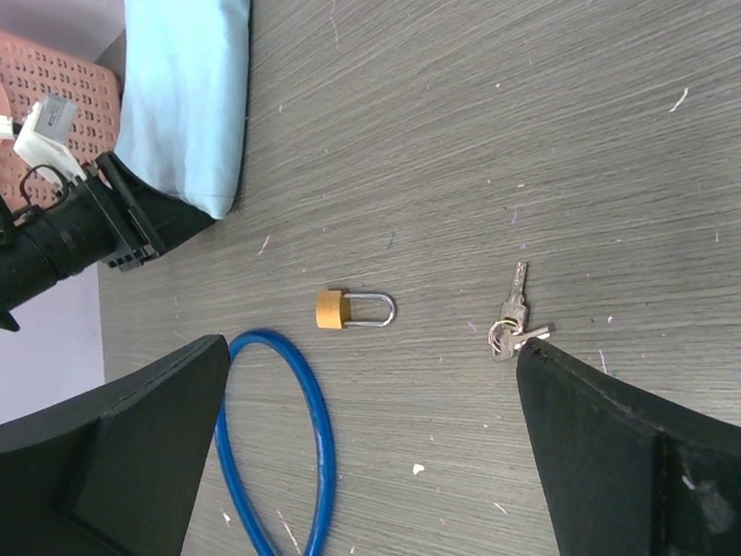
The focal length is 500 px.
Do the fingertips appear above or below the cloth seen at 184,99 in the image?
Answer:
Below
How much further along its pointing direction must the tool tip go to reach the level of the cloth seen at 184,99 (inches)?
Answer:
Approx. 14.3 in
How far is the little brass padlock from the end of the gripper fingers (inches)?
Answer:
Approx. 9.4 in
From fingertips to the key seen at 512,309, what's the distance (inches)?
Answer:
Approx. 6.7 in
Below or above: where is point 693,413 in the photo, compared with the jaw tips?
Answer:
Below
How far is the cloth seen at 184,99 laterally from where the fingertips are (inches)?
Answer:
Left: 7.2 in
